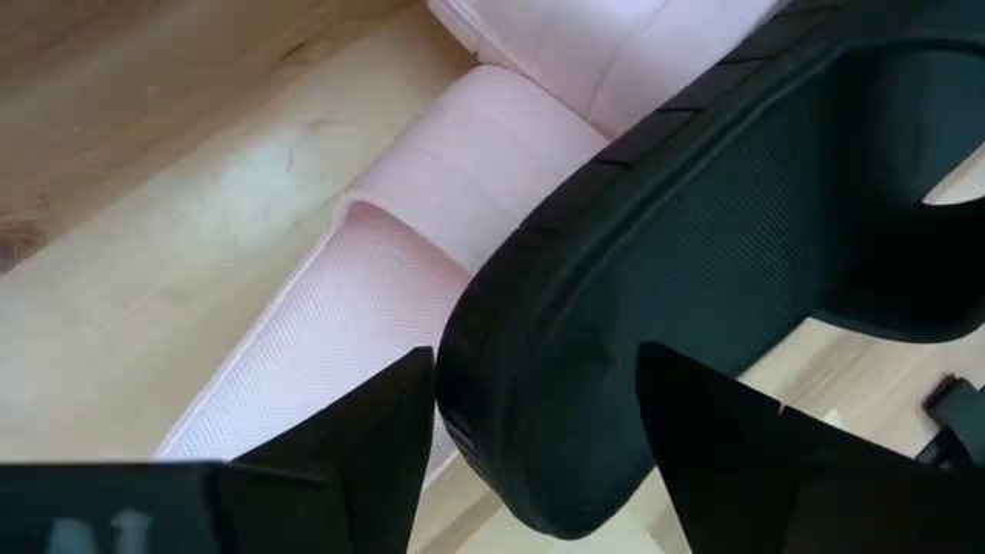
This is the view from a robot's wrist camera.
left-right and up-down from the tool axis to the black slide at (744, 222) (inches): 2.2 to the right / 1.0 up
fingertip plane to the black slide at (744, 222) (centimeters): 3.4
